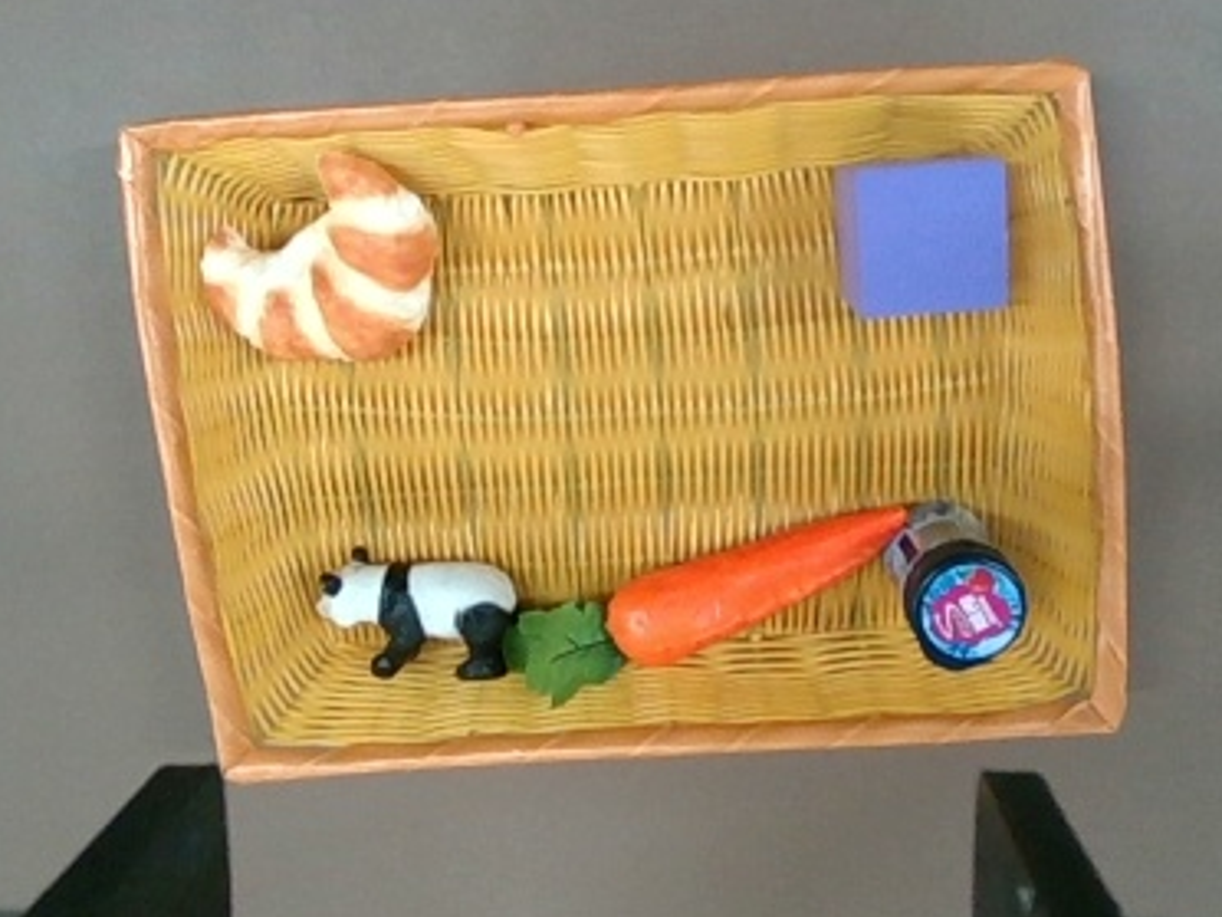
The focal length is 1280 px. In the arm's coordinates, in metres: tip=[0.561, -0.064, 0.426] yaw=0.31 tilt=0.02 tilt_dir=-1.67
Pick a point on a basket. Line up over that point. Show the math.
Basket: pixel (645, 382)
Spot straight below the gripper: (668, 397)
Error right in the picture: about -0.010 m
Error up in the picture: about 0.007 m
Picture right, in the arm's axes = (cos(yaw), sin(yaw)) = (cos(0.31), sin(0.31)) = (0.952, 0.305)
Picture up, in the arm's axes = (-sin(yaw), cos(yaw)) = (-0.305, 0.952)
Move = error right * picture right + error up * picture up = -0.010 * (0.952, 0.305) + 0.007 * (-0.305, 0.952) = (-0.012, 0.004) m
Target = tip + move = (0.561, -0.064) + (-0.012, 0.004) = (0.549, -0.060) m
Length of the move = sqrt((-0.012)^2 + 0.004^2) = 0.013 m
Lined up before moving (within 0.02 m)? 0.013 < 0.02, so yes
